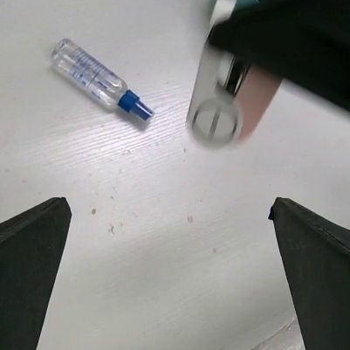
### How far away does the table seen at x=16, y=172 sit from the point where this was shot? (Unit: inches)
14

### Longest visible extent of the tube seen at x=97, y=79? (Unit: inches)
5

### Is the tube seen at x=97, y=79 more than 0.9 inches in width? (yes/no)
Yes

